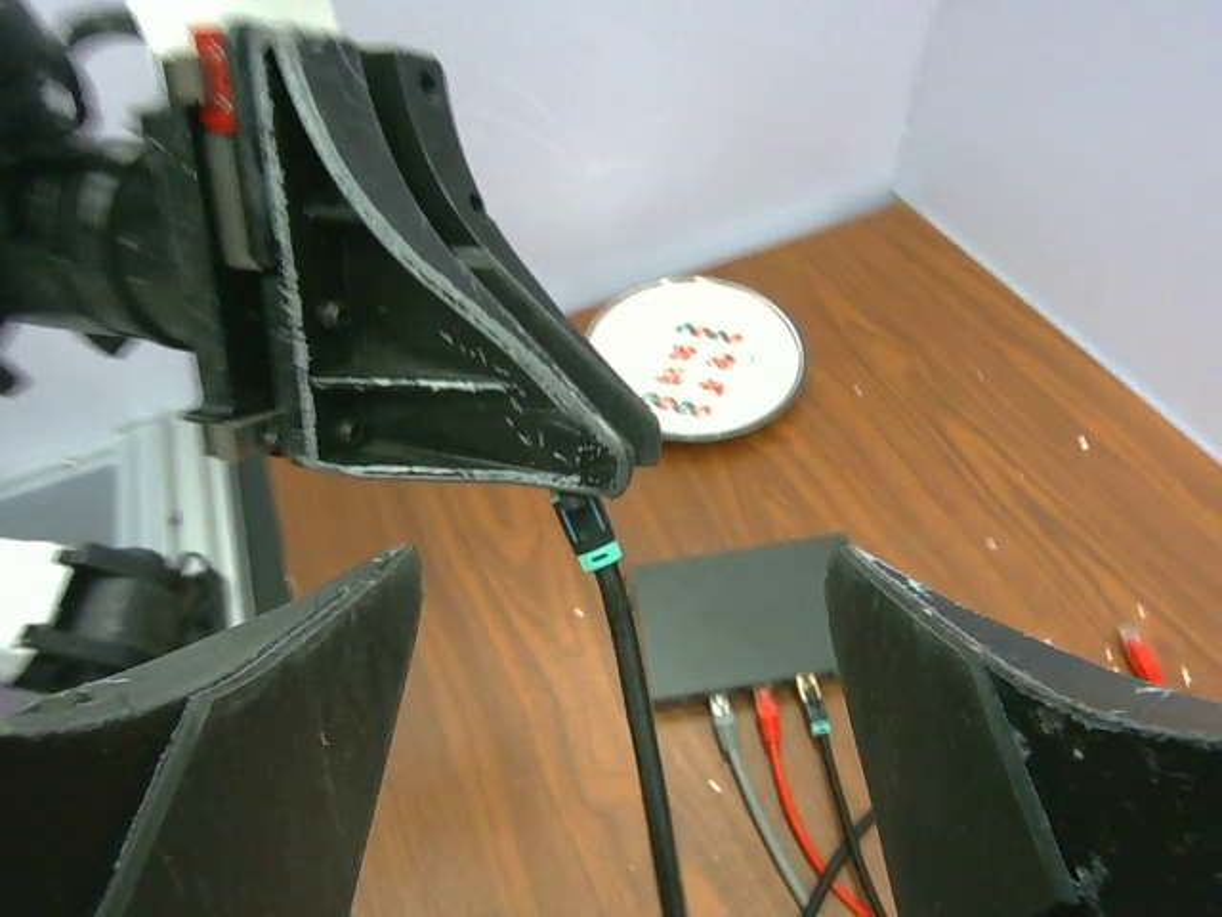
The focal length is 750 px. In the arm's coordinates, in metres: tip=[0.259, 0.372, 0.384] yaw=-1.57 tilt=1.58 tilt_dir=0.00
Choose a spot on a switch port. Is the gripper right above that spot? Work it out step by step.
Switch port: at (688, 702)
Where the gripper would land: (636, 692)
Error right in the picture ≈ 0.019 m
Error up in the picture ≈ 0.118 m
Picture right, in the arm's axes = (cos(yaw), sin(yaw)) = (cos(-1.57), sin(-1.57)) = (0.001, -1.000)
Picture up, in the arm's axes = (-sin(yaw), cos(yaw)) = (1.000, 0.001)
Move = error right · picture right + error up · picture up = 0.019 · (0.001, -1.000) + 0.118 · (1.000, 0.001) = (0.118, -0.019) m
New position = tip + move = (0.259, 0.372) + (0.118, -0.019) = (0.377, 0.353) m
Distance to move = √(0.118² + (-0.019)²) = 0.120 m
Lined up (within 0.02 m)? 0.120 ≥ 0.02, so no
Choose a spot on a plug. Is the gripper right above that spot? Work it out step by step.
Plug: at (594, 537)
Where the gripper would land: (636, 692)
Error right in the picture ≈ -0.009 m
Error up in the picture ≈ 0.027 m
Picture right, in the arm's axes = (cos(yaw), sin(yaw)) = (cos(-1.57), sin(-1.57)) = (0.001, -1.000)
Picture up, in the arm's axes = (-sin(yaw), cos(yaw)) = (1.000, 0.001)
Move = error right · picture right + error up · picture up = -0.009 · (0.001, -1.000) + 0.027 · (1.000, 0.001) = (0.027, 0.009) m
New position = tip + move = (0.259, 0.372) + (0.027, 0.009) = (0.286, 0.381) m
Distance to move = √(0.027² + 0.009²) = 0.028 m
Lined up (within 0.02 m)? 0.028 ≥ 0.02, so no
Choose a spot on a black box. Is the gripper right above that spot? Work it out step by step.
Black box: at (736, 597)
Where the gripper would land: (636, 692)
Error right in the picture ≈ 0.055 m
Error up in the picture ≈ 0.184 m
Picture right, in the arm's axes = (cos(yaw), sin(yaw)) = (cos(-1.57), sin(-1.57)) = (0.001, -1.000)
Picture up, in the arm's axes = (-sin(yaw), cos(yaw)) = (1.000, 0.001)
Move = error right · picture right + error up · picture up = 0.055 · (0.001, -1.000) + 0.184 · (1.000, 0.001) = (0.184, -0.055) m
New position = tip + move = (0.259, 0.372) + (0.184, -0.055) = (0.443, 0.317) m
Distance to move = √(0.184² + (-0.055)²) = 0.192 m
Lined up (within 0.02 m)? 0.192 ≥ 0.02, so no
